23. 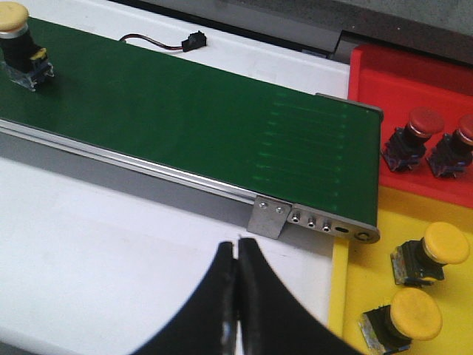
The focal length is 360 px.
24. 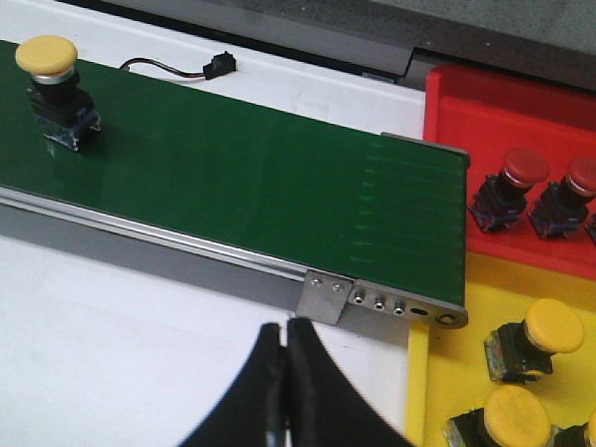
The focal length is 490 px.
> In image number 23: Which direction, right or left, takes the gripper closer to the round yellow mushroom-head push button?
left
